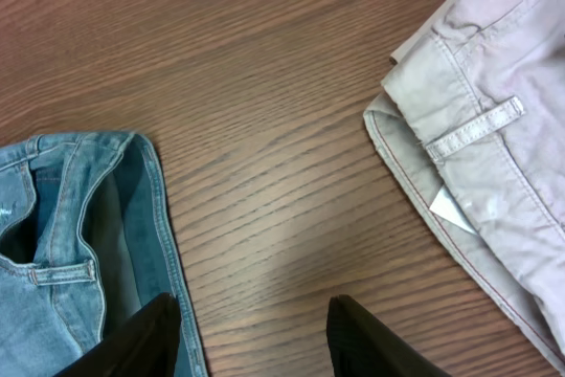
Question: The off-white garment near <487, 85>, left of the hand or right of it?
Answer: right

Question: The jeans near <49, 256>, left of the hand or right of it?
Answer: left

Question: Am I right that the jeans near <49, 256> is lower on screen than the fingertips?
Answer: no

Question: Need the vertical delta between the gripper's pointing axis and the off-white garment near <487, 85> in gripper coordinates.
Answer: 44 millimeters up

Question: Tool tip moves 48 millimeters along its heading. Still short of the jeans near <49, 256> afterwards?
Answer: yes

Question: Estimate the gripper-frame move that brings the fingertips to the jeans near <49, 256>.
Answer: 137 millimeters left, 65 millimeters down, 114 millimeters forward

